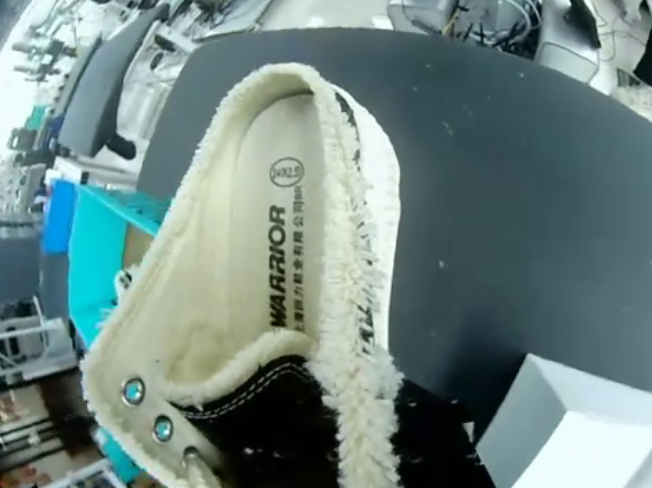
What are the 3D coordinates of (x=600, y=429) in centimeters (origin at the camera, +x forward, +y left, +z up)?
(11.4, -20.8, -14.3)

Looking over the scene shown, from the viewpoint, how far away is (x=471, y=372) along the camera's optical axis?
0.285 metres

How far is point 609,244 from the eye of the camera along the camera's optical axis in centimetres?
22.0

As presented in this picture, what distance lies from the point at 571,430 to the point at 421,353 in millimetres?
198

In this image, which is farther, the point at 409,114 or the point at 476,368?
the point at 409,114

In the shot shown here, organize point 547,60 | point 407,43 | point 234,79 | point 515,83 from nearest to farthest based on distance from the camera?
point 515,83 → point 407,43 → point 234,79 → point 547,60

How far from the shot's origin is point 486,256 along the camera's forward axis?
0.941 ft

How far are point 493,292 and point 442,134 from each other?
0.194 meters

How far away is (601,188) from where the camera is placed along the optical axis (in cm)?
22.6

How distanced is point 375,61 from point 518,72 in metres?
0.195

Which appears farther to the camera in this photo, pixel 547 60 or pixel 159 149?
pixel 547 60

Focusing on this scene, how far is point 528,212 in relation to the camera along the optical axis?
0.268 m

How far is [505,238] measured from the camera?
0.912 ft

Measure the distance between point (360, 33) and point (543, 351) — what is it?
1.662ft

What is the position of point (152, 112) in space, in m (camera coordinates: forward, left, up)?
(1.565, 1.188, 0.887)

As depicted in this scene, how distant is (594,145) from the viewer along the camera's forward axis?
229mm

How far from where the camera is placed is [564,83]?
243 millimetres
